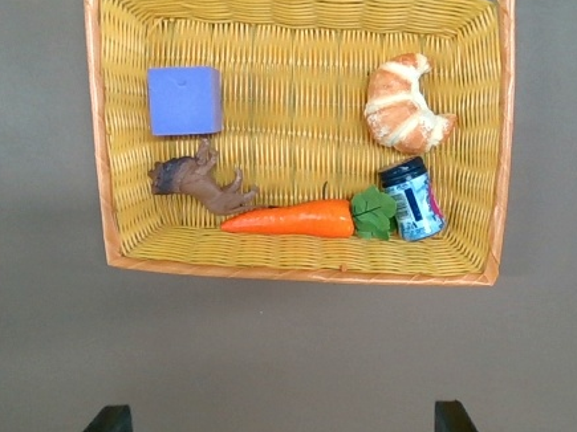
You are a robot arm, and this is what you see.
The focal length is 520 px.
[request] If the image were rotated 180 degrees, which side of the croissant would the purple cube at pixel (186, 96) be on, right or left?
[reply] right
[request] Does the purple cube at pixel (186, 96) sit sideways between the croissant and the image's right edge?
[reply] no
